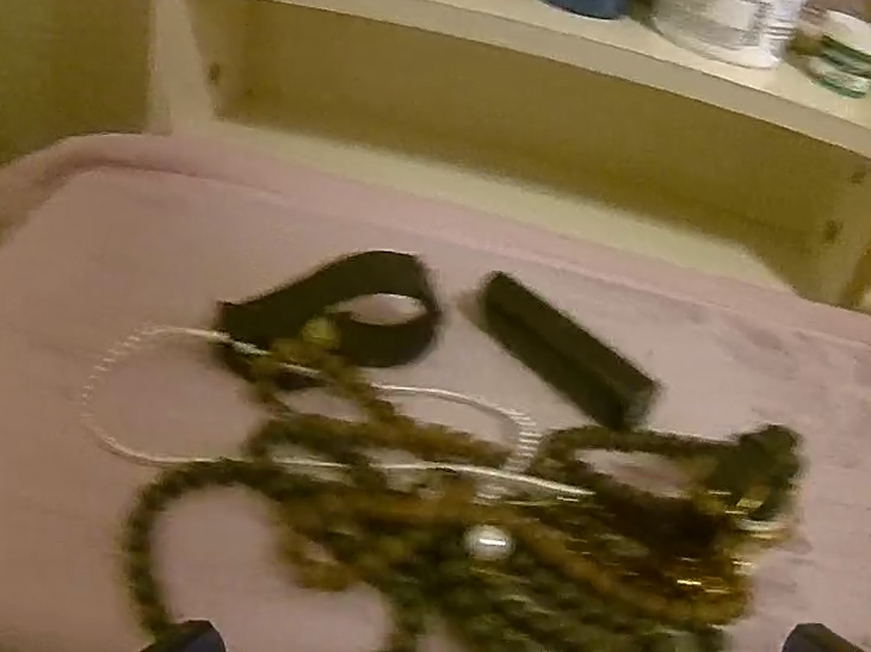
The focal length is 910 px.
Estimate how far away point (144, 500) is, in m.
0.23
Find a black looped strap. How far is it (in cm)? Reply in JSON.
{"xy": [340, 311], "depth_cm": 30.3}
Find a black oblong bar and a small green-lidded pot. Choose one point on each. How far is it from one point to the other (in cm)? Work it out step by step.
Black oblong bar: at (573, 365), depth ≈ 30.2 cm
Small green-lidded pot: at (853, 55), depth ≈ 35.1 cm
Difference across the image ≈ 19.0 cm
Depth difference = 35.1 − 30.2 = 4.9 cm
Straight-line distance = √(difference across the image² + depth difference²) = √(19.0² + 4.9²) = 19.6 cm
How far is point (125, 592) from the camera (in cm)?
21.1
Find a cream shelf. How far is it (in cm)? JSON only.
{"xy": [650, 73], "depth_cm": 33.1}
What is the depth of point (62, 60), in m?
0.44
